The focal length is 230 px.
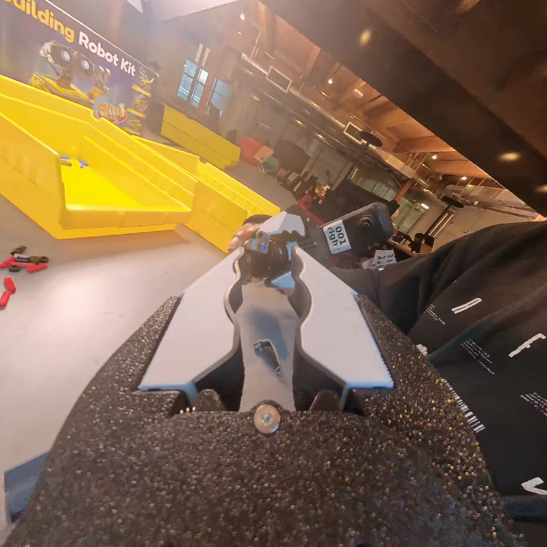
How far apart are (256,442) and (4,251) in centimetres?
32.0

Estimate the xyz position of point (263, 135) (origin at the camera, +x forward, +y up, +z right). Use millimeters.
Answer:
(4986, 2999, -207)

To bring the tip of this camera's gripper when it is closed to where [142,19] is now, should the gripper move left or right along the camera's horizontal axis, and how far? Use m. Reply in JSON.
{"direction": "left", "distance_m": 0.274}

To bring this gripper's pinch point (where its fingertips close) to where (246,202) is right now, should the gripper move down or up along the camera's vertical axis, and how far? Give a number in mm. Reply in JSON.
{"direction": "up", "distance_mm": 176}

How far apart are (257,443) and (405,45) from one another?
4.46 metres

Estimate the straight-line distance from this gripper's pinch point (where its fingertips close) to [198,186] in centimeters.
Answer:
34.1

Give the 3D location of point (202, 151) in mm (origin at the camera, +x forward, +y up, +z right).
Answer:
(907, 482, -280)

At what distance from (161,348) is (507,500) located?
286 millimetres

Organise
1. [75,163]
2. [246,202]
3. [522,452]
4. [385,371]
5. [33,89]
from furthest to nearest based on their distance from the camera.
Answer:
[246,202] > [75,163] > [33,89] > [522,452] > [385,371]

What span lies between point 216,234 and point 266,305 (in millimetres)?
181

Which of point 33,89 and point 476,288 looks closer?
point 476,288

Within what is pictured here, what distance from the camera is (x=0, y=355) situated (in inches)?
6.27

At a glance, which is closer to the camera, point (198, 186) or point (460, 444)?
point (460, 444)

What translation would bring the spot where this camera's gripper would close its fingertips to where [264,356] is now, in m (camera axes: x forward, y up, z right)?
(0.132, -0.117, -0.011)

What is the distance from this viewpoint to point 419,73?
3.12 m

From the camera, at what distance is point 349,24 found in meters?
2.92

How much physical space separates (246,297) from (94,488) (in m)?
0.33

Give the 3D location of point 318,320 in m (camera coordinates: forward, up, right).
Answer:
(0.084, -0.017, 0.017)

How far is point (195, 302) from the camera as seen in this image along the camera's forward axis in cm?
9.1

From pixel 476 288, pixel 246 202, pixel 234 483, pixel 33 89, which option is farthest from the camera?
pixel 246 202

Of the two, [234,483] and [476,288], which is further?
[476,288]

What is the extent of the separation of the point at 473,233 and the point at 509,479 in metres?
0.33

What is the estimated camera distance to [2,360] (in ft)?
0.52

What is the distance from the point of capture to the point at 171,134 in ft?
2.89

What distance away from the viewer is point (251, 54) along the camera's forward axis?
4613mm

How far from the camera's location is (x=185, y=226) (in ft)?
1.56

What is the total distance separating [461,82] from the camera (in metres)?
2.98
